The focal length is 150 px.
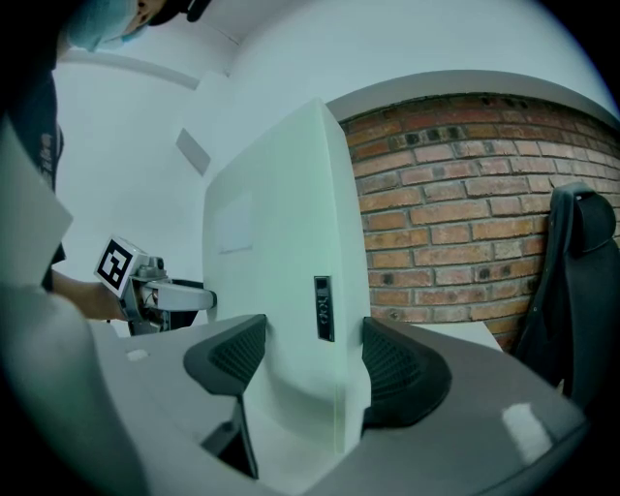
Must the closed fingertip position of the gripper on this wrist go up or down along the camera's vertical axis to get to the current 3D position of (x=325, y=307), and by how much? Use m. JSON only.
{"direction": "up", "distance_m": 0.020}

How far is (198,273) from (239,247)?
762 mm

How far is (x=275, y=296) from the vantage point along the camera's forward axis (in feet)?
0.304

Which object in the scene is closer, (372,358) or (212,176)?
(372,358)

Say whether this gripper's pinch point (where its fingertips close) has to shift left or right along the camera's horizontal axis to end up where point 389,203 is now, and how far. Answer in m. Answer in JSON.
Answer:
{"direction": "right", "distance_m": 0.233}

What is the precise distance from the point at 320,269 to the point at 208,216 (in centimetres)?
15.0

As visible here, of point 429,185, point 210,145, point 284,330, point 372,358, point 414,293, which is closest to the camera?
point 372,358

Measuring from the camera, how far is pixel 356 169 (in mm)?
432

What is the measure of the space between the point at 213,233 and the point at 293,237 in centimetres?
10.9

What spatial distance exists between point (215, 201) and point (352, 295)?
0.526 feet

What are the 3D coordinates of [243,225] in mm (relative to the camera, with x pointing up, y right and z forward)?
(16, -55, 110)

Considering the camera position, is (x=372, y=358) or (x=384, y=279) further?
(x=384, y=279)

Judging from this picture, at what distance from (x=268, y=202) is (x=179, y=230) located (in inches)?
30.58

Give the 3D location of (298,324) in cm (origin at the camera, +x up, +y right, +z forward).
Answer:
(-4.7, -0.8, 8.2)

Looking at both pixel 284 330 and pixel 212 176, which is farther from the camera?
pixel 212 176

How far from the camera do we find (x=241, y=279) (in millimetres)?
111

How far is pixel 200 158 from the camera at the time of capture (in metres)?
0.550

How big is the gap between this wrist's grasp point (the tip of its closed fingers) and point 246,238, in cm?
7.3

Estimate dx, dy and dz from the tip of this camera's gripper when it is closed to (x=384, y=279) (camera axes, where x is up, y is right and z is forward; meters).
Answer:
(-0.050, 0.225, 0.308)

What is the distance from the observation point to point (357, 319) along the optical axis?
79mm

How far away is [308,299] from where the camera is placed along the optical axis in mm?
80

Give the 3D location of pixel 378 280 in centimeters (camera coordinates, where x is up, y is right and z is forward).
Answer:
(-10.7, 20.3, 42.4)

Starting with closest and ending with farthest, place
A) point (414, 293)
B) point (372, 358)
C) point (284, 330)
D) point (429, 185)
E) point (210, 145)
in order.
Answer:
point (372, 358), point (284, 330), point (429, 185), point (414, 293), point (210, 145)

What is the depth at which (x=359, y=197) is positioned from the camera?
43.7 cm

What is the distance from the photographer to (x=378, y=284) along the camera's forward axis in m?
0.425

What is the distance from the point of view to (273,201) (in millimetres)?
96

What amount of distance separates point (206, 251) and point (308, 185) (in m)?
0.145
